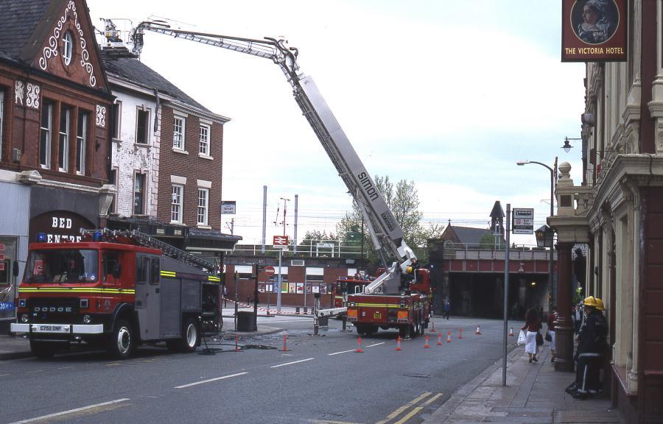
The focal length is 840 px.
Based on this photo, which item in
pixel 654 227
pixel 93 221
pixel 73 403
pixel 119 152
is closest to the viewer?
pixel 654 227

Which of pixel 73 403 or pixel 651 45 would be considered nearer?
pixel 651 45

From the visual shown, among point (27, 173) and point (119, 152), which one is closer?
point (27, 173)

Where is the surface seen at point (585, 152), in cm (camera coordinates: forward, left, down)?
(3475, -1054, -246)

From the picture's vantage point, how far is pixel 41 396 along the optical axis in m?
12.7

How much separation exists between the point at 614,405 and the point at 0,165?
18811mm

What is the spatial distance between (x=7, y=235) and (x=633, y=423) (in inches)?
781

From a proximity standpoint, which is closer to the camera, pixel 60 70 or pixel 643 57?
pixel 643 57

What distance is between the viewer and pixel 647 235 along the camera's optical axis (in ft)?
32.1

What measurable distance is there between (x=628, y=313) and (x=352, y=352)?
14024mm

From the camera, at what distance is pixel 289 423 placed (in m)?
11.4

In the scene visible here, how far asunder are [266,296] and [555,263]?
76.2 ft

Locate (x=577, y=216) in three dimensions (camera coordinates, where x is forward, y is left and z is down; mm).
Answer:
(20250, -5963, 98)

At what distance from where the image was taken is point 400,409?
13422mm

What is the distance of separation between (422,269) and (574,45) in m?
29.3

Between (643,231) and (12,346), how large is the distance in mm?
17060

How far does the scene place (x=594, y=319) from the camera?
45.3 ft

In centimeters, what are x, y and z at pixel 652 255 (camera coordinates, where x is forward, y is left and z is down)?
(978, -375, 51)

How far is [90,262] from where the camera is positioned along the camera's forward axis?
19.5 metres

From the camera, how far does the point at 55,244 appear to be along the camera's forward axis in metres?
19.8

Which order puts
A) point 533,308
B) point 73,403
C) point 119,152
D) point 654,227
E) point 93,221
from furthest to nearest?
1. point 119,152
2. point 93,221
3. point 533,308
4. point 73,403
5. point 654,227

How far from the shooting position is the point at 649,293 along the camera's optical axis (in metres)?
9.80

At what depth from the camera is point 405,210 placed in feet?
254
